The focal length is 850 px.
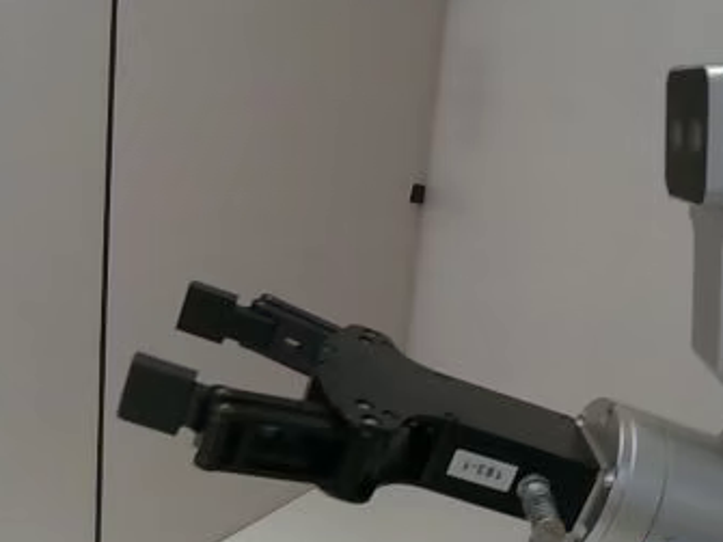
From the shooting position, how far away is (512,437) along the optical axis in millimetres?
271

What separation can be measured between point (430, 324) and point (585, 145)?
0.23 meters

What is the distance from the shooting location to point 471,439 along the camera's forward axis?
269 millimetres

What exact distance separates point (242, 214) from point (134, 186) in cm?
10.6

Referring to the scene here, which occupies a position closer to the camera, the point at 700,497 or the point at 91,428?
the point at 700,497

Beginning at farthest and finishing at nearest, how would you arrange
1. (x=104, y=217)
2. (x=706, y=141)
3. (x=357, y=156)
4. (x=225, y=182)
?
1. (x=357, y=156)
2. (x=225, y=182)
3. (x=104, y=217)
4. (x=706, y=141)

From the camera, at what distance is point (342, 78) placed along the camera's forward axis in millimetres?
679

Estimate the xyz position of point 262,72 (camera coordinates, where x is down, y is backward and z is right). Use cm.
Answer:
(-13.4, -58.6, -6.7)

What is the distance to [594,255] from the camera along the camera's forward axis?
76.1cm

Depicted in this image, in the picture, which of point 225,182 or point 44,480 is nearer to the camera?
point 44,480

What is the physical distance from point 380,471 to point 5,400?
0.25 m

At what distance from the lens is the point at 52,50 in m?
0.43

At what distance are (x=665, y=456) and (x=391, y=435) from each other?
0.312 feet

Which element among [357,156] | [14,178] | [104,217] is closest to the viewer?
[14,178]

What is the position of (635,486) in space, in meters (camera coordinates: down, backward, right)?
(0.070, -0.270, 0.089)

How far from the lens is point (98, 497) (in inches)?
19.55

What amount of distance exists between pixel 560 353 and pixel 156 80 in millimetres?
454

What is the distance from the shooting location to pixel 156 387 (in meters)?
0.25

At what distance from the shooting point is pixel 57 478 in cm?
46.5

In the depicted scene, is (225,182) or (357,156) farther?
(357,156)

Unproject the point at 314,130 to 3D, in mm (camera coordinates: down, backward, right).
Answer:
(-105, -651, -35)

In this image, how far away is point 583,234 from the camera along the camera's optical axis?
2.503 ft

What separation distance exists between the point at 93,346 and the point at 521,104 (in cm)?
46.0
